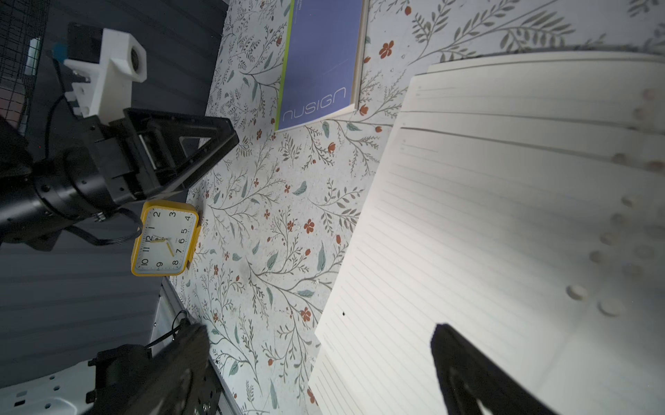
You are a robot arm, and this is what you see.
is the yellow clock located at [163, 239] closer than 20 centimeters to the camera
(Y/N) N
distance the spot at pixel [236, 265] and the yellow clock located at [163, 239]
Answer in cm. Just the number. 20.8
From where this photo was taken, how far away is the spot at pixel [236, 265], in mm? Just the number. 392
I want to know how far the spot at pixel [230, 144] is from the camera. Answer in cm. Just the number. 24.4
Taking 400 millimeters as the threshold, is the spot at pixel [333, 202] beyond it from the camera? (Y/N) N
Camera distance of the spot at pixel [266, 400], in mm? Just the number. 298
